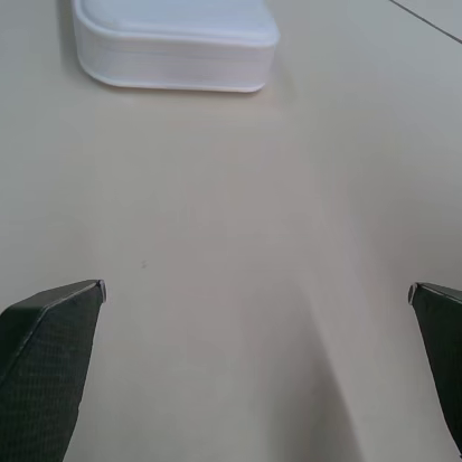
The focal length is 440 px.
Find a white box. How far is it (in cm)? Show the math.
Location: (138, 44)
Endpoints: (77, 45), (275, 45)
Size in pixels = 275 - 77 = 198 px
Physical size ≈ 7.6 cm
Distance from the camera = focal length × physical size / size in pixels = 440 × 7.6 / 198 = 16.9 cm
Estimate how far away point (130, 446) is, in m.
0.102
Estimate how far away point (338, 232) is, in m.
0.160
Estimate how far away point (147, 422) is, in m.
0.106
